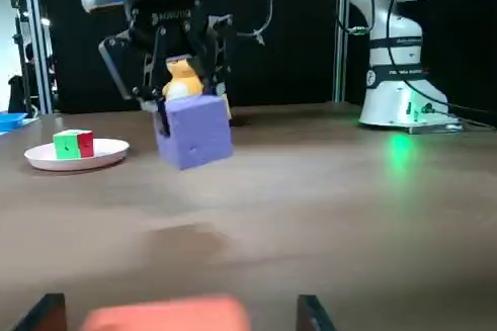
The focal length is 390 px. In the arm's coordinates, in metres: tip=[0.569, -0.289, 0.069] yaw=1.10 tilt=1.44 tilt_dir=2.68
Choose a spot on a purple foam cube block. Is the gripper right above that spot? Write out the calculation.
Purple foam cube block: at (194, 132)
Spot straight below the gripper: (184, 318)
Offset right in the image ≈ -0.001 m
Offset up in the image ≈ 0.201 m
Image right, in the arm's axes = (cos(yaw), sin(yaw)) = (cos(1.10), sin(1.10)) = (0.454, 0.891)
Image up, in the arm's axes = (-sin(yaw), cos(yaw)) = (-0.891, 0.454)
Move = offset right · image right + offset up · image up = -0.001 · (0.454, 0.891) + 0.201 · (-0.891, 0.454) = (-0.180, 0.090) m
New position = tip + move = (0.569, -0.289) + (-0.180, 0.090) = (0.389, -0.199) m
Distance to move = √((-0.180)² + 0.090²) = 0.201 m
Lined up (within 0.02 m)? 0.201 ≥ 0.02, so no
